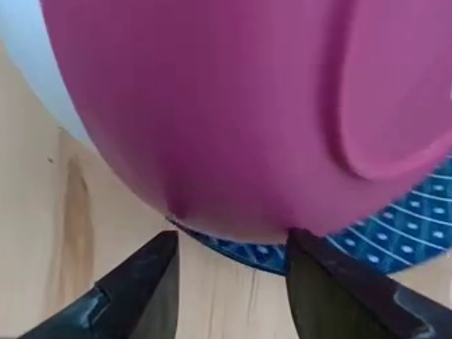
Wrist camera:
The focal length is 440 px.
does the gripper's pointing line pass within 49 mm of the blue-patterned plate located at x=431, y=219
No.
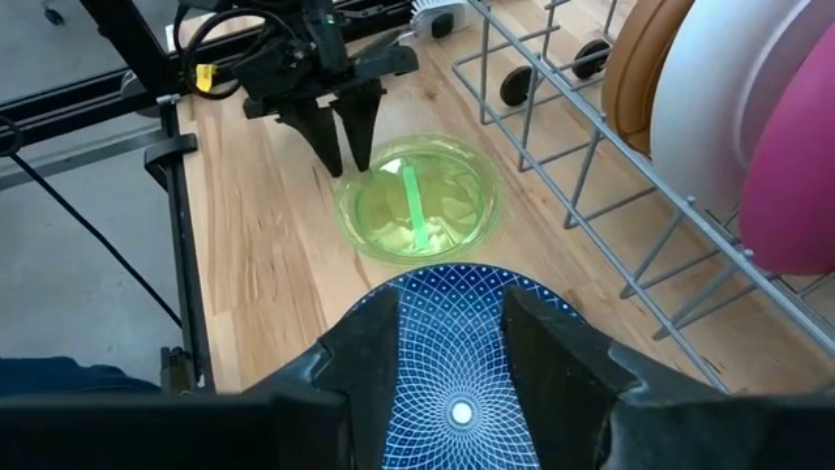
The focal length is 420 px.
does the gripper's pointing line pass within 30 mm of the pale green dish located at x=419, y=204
No.
